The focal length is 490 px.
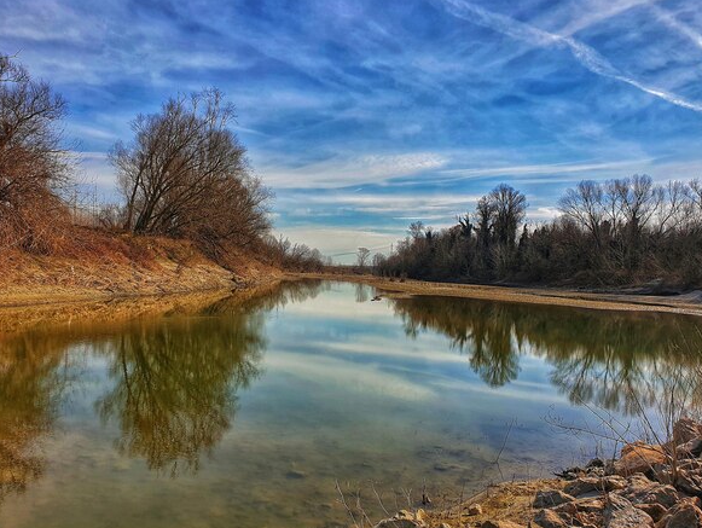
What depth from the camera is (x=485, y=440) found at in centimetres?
758

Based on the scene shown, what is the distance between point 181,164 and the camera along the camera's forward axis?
39.2 m

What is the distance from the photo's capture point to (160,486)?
5.36 meters

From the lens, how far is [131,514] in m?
4.76

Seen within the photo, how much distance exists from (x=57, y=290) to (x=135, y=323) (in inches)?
319

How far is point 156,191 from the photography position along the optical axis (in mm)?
39309

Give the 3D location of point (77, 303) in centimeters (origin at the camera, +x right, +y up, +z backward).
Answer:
(-1262, -184, -2275)

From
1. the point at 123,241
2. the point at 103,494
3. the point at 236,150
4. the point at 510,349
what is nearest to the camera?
the point at 103,494

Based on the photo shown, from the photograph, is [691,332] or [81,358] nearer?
[81,358]

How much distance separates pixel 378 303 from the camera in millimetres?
33697

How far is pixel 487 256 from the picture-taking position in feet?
258

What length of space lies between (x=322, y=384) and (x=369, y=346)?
5.66 metres

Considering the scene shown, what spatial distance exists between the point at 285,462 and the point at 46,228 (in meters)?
22.7

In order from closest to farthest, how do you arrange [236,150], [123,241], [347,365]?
1. [347,365]
2. [123,241]
3. [236,150]

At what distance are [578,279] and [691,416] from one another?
2263 inches

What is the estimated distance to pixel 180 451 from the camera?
253 inches

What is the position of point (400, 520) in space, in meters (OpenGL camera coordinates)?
(0.43, -2.24, -4.29)

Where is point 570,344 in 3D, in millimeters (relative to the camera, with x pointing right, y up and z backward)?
(7997, -2944, -17753)

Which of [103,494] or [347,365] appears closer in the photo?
[103,494]

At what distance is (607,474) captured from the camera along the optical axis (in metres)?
5.50

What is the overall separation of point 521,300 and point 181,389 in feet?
118

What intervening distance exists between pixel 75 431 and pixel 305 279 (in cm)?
6166

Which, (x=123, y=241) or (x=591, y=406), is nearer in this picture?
(x=591, y=406)
